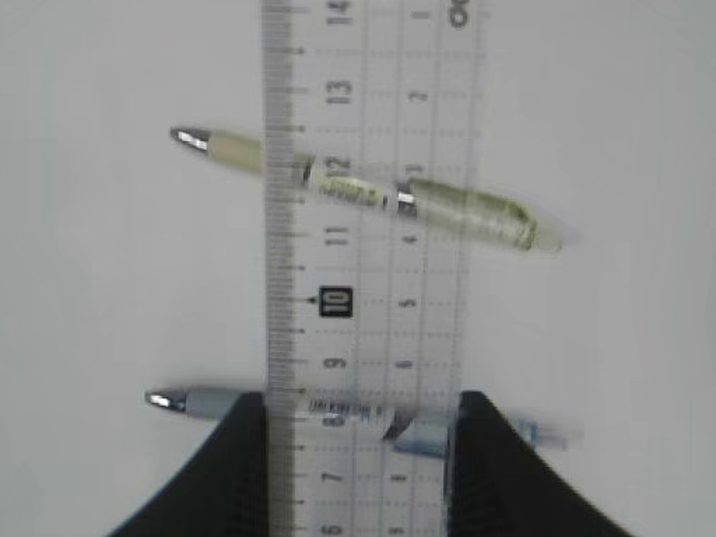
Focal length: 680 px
Distance of the surface at x=35, y=4 from camera < 10 centimetres?

no

Estimate the distance from the camera to the surface at x=260, y=171. Roughly is fine.

25 centimetres

Estimate depth: the surface at x=634, y=125. Roughly is fine.

26 centimetres

Could you tell me how far apart the surface at x=629, y=509 and the surface at x=35, y=4 really are? Roughly is fine.

29 centimetres

